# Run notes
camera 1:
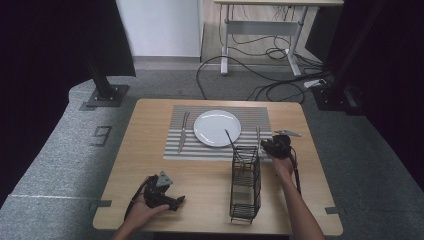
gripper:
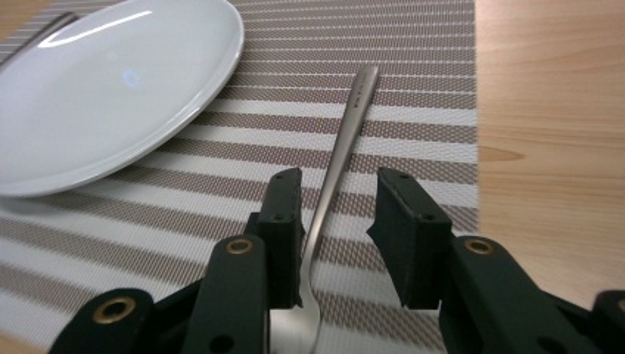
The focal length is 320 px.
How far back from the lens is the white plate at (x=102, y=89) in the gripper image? 23.1 centimeters
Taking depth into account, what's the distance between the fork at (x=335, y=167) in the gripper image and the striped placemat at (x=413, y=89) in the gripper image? 6.6 centimeters
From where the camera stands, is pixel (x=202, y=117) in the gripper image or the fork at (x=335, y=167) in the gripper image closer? The fork at (x=335, y=167) in the gripper image
